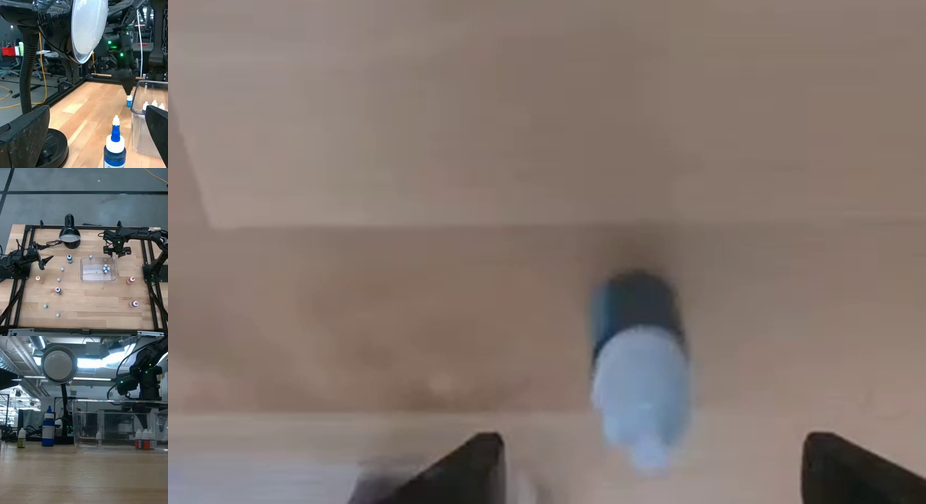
1. Euclidean distance, fingertips → the tiny blue-topped bottle @ (636,368), in m?
0.025
